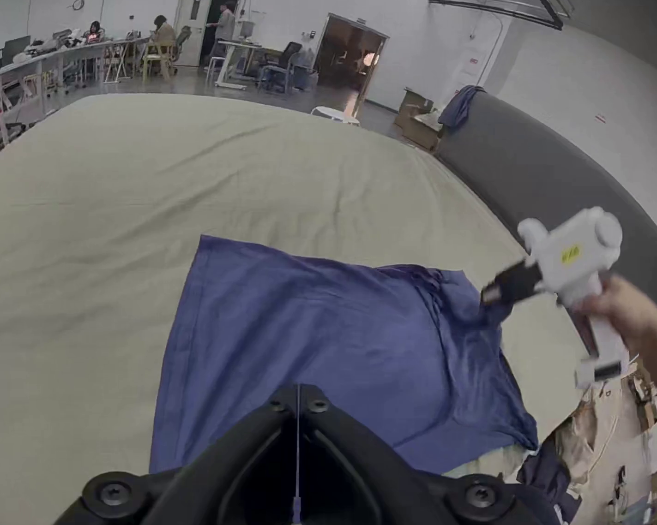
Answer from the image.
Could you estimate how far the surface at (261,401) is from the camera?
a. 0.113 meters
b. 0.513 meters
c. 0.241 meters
c.
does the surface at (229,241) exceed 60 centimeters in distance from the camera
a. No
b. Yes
a.
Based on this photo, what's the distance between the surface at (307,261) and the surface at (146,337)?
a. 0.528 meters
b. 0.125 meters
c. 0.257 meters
c.
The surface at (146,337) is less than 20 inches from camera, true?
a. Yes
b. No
a.
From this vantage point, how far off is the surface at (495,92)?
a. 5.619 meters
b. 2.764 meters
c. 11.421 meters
a.
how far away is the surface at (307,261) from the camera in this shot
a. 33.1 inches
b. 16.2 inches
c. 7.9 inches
b.
